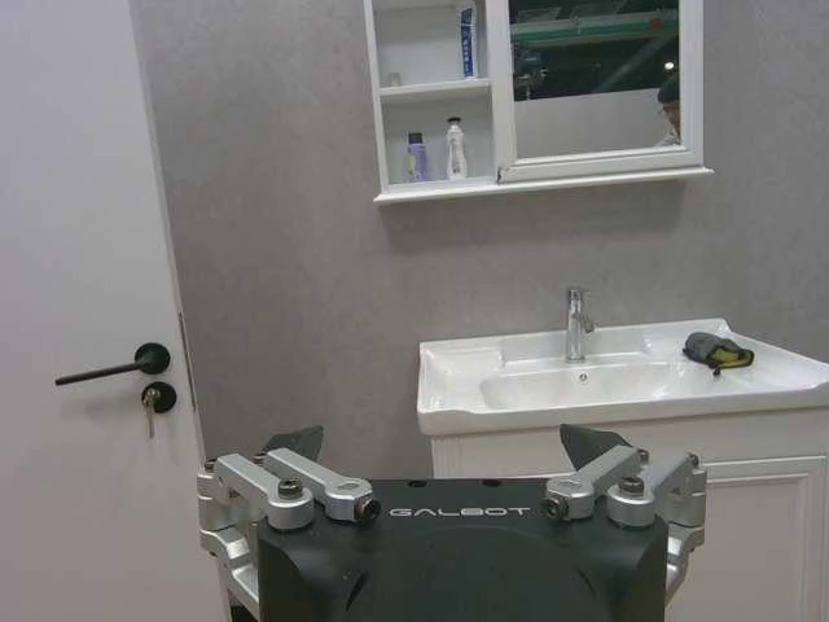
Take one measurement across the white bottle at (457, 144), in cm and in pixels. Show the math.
Physical size ≈ 14.9 cm
Opposite edges: (457, 117), (457, 179)
Apparent size = 179 - 117 = 62 px
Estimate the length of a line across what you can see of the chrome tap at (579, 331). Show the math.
Physical size ≈ 18.9 cm
Opposite edges: (578, 362), (581, 288)
Apparent size = √((581 - 578)² + (362 - 288)²) = 74 px
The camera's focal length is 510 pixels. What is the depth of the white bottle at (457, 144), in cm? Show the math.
Depth = focal length · physical size / apparent size = 510 · 14.9 / 62 = 122.6 cm
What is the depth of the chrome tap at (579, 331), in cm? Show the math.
Depth = focal length · physical size / apparent size = 510 · 18.9 / 74 = 130.3 cm
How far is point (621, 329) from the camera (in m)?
1.331
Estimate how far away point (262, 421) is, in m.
1.420
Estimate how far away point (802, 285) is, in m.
1.323
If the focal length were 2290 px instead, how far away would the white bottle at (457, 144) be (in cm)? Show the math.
Depth = focal length · physical size / apparent size = 2290 · 14.9 / 62 = 550.3 cm
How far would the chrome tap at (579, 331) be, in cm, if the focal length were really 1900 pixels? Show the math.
Depth = focal length · physical size / apparent size = 1900 · 18.9 / 74 = 485.3 cm
